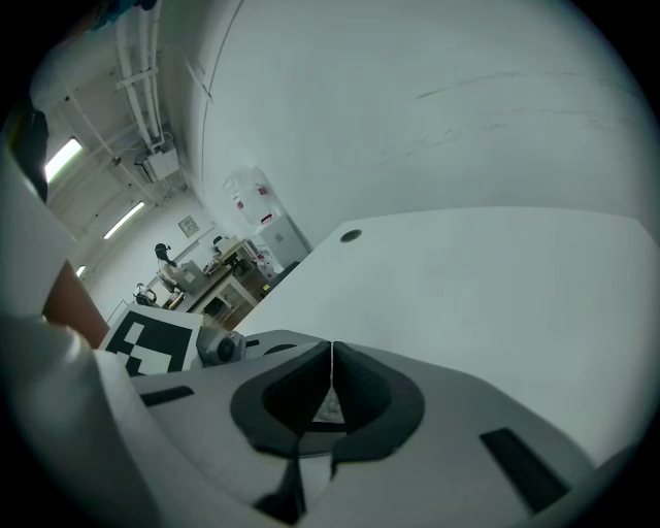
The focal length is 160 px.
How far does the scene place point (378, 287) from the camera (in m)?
0.261

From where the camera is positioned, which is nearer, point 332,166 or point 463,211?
point 463,211

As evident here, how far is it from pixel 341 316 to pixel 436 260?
0.190 meters

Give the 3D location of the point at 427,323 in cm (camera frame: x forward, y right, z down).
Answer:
(17.4, 12.4, 7.6)

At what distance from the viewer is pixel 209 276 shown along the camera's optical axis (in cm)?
124.9

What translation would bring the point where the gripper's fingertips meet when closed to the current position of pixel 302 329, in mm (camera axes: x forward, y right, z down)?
(156, -42, 63)

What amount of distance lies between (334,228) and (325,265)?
0.646m

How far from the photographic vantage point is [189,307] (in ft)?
2.699

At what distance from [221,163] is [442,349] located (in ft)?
7.183

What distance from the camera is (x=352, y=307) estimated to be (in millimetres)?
253

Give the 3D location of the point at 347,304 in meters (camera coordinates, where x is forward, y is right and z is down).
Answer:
(0.263, 0.029, 0.070)

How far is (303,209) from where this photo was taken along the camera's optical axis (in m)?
1.063

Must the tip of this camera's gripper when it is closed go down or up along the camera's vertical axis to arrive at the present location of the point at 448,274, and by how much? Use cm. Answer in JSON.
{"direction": "up", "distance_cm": 3.7}

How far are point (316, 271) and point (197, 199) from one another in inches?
223.38

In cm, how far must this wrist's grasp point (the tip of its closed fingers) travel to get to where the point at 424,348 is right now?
13.3

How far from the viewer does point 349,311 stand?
0.249 meters

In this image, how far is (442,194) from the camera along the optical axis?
471 millimetres

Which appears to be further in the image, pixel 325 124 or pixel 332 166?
pixel 332 166

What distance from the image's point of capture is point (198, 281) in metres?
1.224

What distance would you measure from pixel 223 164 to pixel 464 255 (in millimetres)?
2101

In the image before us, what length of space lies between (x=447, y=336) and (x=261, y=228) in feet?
4.146

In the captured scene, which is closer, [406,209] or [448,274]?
[448,274]

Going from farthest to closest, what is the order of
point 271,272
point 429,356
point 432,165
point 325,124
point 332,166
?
point 271,272
point 332,166
point 325,124
point 432,165
point 429,356

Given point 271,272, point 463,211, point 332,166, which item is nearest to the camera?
point 463,211

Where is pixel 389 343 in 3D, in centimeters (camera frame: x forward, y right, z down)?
(17.8, 7.5, 10.1)

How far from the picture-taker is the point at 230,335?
0.345 feet

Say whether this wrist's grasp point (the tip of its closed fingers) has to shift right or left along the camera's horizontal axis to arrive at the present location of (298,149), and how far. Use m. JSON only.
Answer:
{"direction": "left", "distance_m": 0.163}
